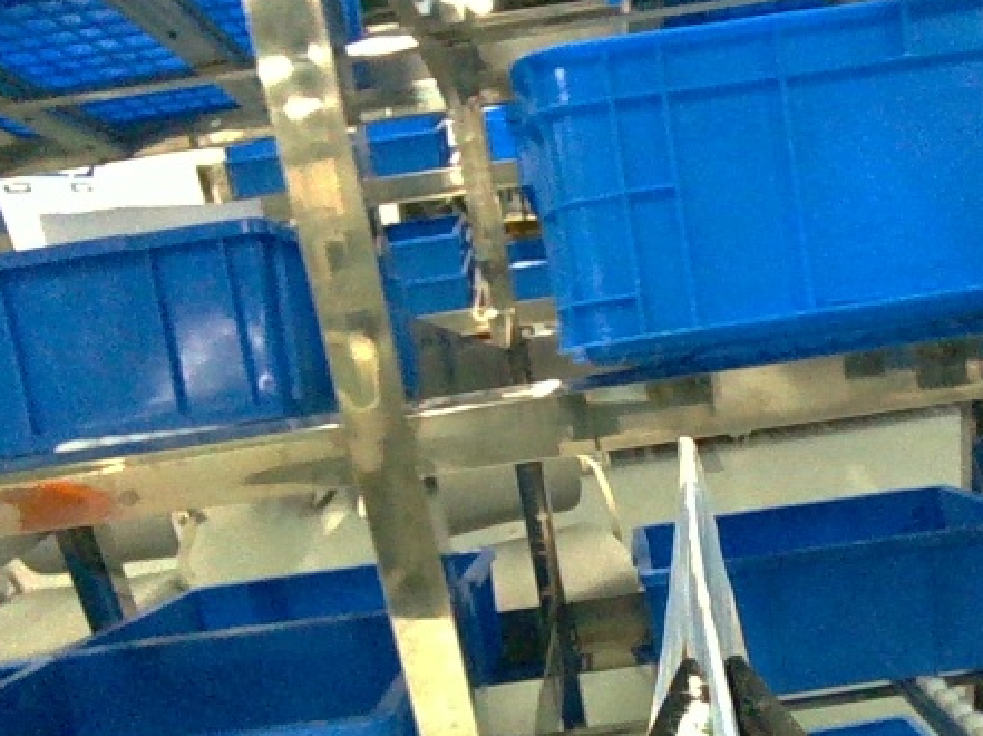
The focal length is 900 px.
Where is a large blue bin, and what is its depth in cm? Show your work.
Location: (803, 181)
Edges: (890, 0), (936, 324)
Apparent span = sqrt((936 - 890)**2 + (324 - 0)**2) = 327 px
Physical span ~ 17.3 cm
Depth = focal length * physical span / apparent span = 900 * 17.3 / 327 = 47.6 cm
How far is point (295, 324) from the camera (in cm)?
80.6
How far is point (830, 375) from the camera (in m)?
0.500
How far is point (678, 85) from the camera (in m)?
0.474
